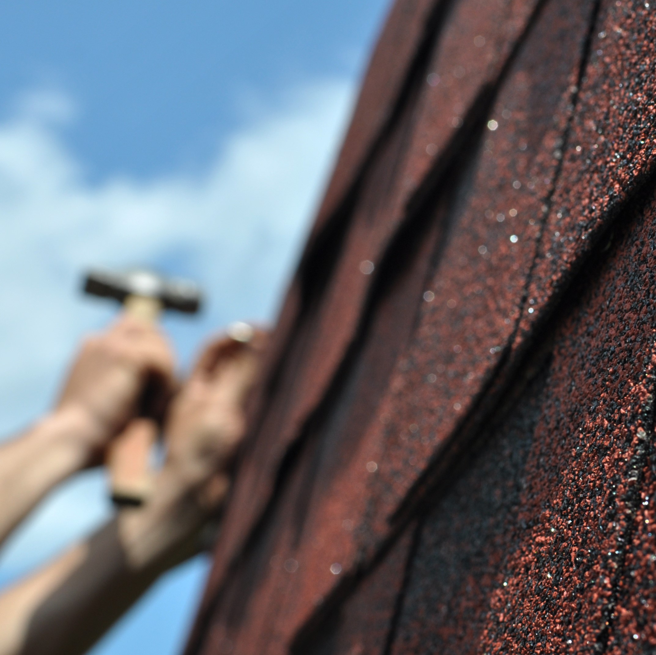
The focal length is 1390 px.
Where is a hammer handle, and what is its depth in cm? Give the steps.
Location: (135, 433)
Opposite edges: (127, 506), (145, 297)
Apparent size = sqrt((145 - 127)**2 + (506 - 297)**2) = 210 px
True size ~ 19.3 cm
Depth = focal length * true size / apparent size = 1390 * 19.3 / 210 = 127.7 cm
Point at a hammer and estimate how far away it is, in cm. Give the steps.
Location: (149, 309)
Opposite edges: (127, 503), (145, 272)
Apparent size = sqrt((145 - 127)**2 + (503 - 272)**2) = 232 px
True size ~ 26.5 cm
Depth = focal length * true size / apparent size = 1390 * 26.5 / 232 = 158.8 cm
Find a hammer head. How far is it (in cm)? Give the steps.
Location: (144, 288)
Opposite edges: (85, 279), (201, 297)
Apparent size = sqrt((201 - 85)**2 + (297 - 279)**2) = 117 px
True size ~ 13.5 cm
Depth = focal length * true size / apparent size = 1390 * 13.5 / 117 = 160.4 cm
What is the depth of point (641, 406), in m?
0.64
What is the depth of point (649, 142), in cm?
66.1
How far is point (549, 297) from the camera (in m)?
0.70
